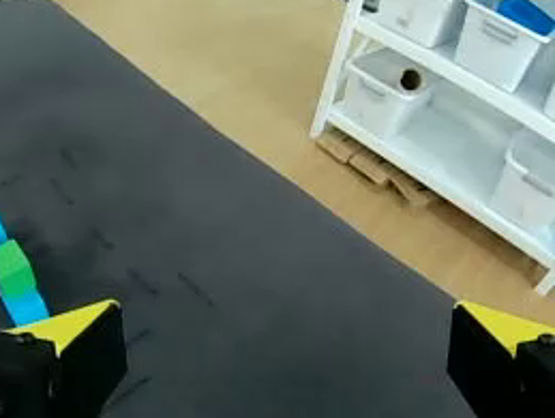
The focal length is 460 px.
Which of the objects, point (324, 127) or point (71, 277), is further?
point (324, 127)

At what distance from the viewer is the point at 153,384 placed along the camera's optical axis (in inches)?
12.84

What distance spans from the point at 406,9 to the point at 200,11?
1612 millimetres

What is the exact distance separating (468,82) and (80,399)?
1.43m

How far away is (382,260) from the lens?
0.47m

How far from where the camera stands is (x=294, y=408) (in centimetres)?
33.5

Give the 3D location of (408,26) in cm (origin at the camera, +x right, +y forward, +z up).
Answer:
(43.2, 137.2, 59.8)

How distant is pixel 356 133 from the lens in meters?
1.67

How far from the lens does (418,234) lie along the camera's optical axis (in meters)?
1.56

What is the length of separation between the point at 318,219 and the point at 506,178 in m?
1.16

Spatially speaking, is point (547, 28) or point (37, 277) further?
point (547, 28)

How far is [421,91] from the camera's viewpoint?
148.9 centimetres

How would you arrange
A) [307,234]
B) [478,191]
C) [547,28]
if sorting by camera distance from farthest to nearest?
[478,191]
[547,28]
[307,234]

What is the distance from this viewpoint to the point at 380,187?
1.70 metres

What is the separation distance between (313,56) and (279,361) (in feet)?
7.38

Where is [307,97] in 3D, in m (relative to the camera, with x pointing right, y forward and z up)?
(0.138, 2.066, 0.518)

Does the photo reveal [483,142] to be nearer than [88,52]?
No

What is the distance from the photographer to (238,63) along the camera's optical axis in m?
2.19

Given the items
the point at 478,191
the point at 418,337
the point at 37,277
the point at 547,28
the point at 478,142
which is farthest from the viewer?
the point at 478,142

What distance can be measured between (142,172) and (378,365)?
1.039 ft

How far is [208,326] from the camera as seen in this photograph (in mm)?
376

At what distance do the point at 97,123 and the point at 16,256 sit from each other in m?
0.27

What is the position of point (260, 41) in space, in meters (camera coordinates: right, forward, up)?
(-0.102, 2.400, 0.924)
